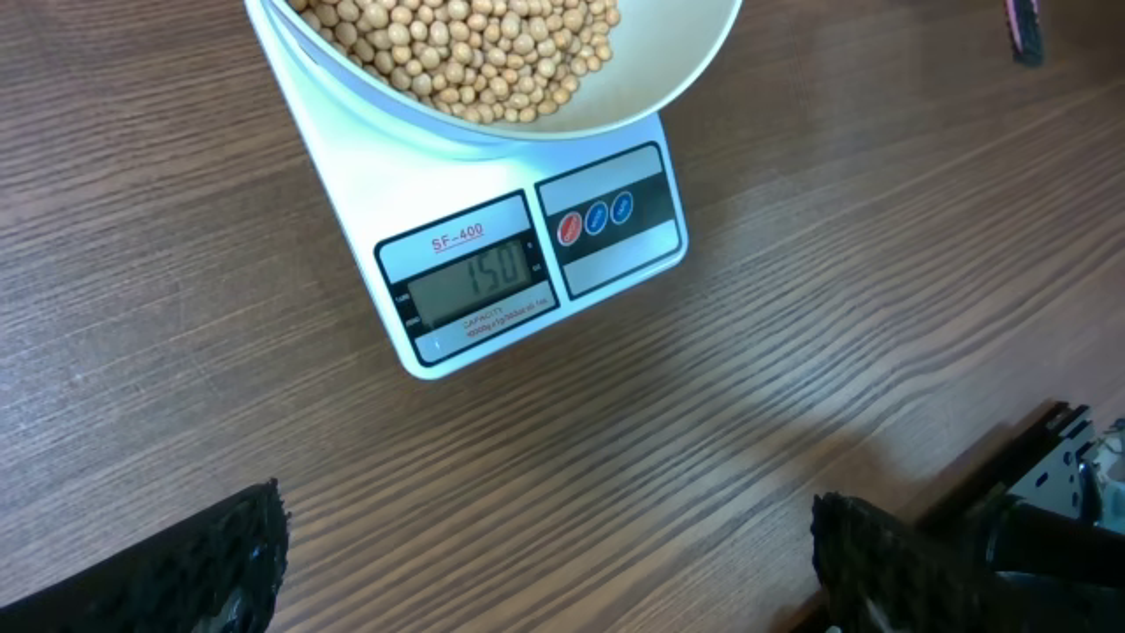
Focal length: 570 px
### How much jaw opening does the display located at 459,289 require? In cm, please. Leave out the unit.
2.1

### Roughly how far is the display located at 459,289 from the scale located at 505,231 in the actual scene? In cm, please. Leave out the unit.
3.1

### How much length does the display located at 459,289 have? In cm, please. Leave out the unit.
5.0

